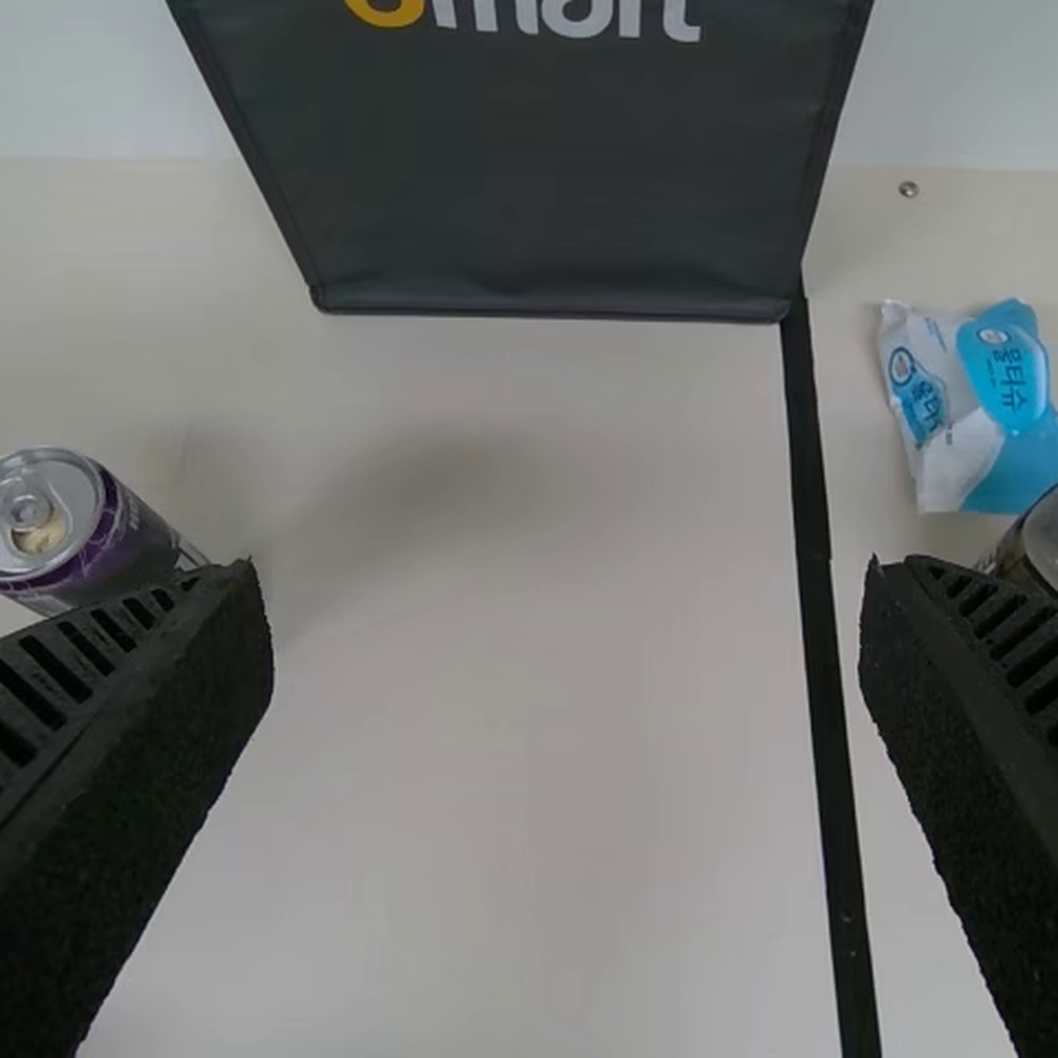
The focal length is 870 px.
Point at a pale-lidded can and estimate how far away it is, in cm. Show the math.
Location: (49, 530)
Edges: (18, 600), (122, 484)
Size in the image = √((122 − 18)² + (600 − 484)²) = 156 px
Real size ≈ 5.3 cm
Distance = focal length × real size / size in the image = 870 × 5.3 / 156 = 29.6 cm
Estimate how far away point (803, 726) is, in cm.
43.3
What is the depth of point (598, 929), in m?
0.39
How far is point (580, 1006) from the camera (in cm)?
38.0
